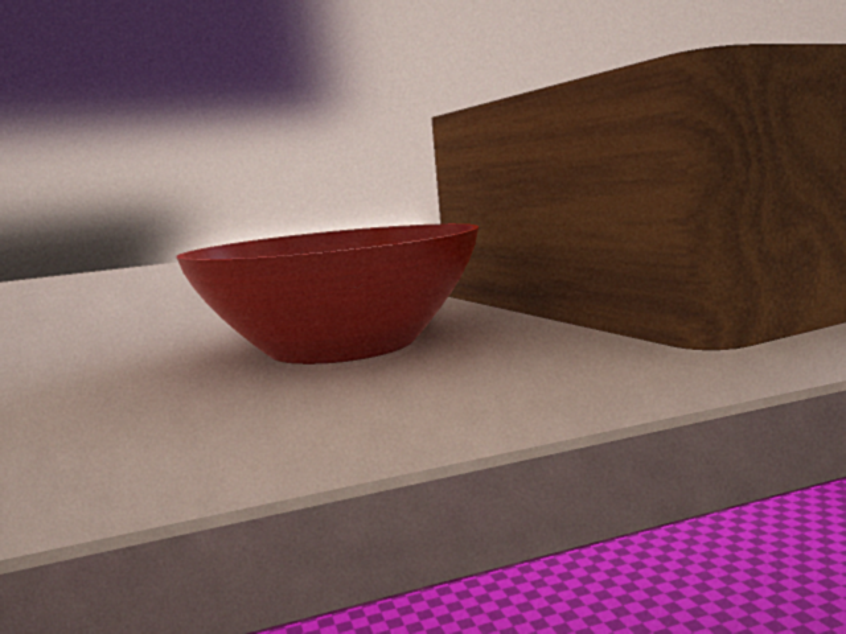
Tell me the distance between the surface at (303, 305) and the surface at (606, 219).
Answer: 12 cm.
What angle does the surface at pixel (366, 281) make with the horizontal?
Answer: 63°.
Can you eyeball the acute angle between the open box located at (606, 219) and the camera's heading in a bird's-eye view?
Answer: 25°.
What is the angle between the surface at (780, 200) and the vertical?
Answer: 0°.
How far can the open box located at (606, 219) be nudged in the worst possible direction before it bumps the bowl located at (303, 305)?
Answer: 3 cm.
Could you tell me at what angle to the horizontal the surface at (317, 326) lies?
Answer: 52°.
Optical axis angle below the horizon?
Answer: 11°.
